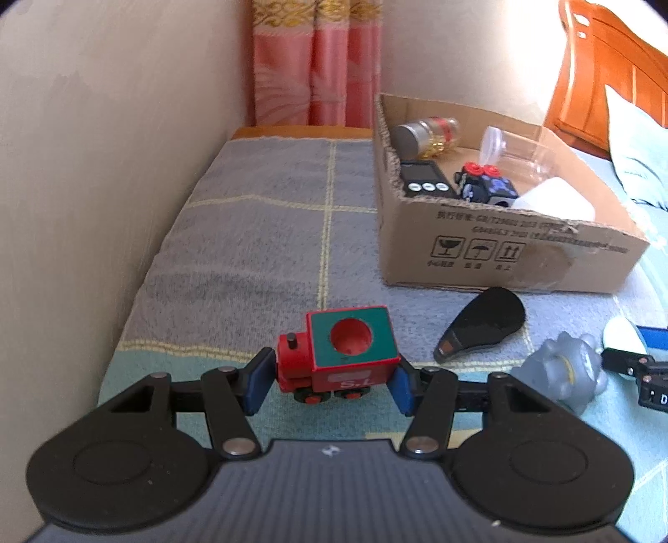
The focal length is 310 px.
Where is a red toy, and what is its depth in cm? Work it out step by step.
Pixel: (346, 351)
Opposite edges: (277, 362), (396, 347)
Size in pixels = sqrt((396 - 277)^2 + (362 - 347)^2) = 120 px
Real size ≈ 4.9 cm
Distance from the camera = focal length * real size / size in pixels = 310 * 4.9 / 120 = 12.7 cm
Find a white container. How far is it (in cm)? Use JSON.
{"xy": [555, 199], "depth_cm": 21.9}
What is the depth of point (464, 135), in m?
0.355
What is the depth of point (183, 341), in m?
0.187
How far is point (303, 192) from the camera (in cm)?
29.1
